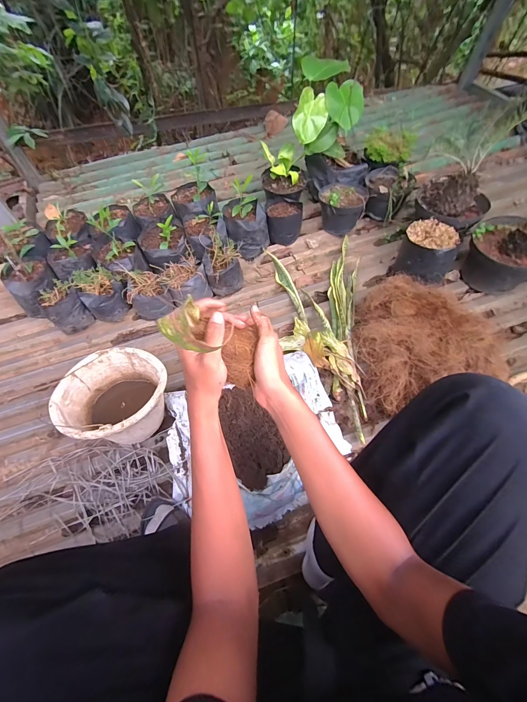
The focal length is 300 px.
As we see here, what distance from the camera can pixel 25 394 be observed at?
845 millimetres

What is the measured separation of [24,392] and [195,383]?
2.586ft

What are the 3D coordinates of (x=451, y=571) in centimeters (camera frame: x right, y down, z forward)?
(20.1, 23.8, 32.9)

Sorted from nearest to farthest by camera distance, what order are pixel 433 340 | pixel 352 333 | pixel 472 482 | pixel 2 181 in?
1. pixel 472 482
2. pixel 433 340
3. pixel 352 333
4. pixel 2 181

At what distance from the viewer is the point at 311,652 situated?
1.145ft

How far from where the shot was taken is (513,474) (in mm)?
324

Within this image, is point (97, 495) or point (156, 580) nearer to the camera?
point (156, 580)

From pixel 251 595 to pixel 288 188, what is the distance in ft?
3.804

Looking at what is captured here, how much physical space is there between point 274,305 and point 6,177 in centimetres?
141.6

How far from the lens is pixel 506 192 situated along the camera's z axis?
122.7 cm

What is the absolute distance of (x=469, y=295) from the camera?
94.5cm

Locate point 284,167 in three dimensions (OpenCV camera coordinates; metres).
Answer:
(0.070, -0.633, 1.036)

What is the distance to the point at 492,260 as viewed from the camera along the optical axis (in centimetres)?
87.4

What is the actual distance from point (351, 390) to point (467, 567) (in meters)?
0.468

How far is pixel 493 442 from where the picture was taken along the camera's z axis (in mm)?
322

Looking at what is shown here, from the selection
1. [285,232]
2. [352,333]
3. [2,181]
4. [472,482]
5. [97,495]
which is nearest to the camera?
[472,482]

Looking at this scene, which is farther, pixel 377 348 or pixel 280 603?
pixel 377 348

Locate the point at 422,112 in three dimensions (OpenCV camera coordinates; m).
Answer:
(0.803, -1.212, 1.559)

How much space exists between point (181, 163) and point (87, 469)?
138.2 cm

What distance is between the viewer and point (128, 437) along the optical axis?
695 mm

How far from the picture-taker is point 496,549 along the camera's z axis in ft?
1.081

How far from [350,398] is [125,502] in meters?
0.591

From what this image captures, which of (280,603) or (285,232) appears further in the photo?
(285,232)
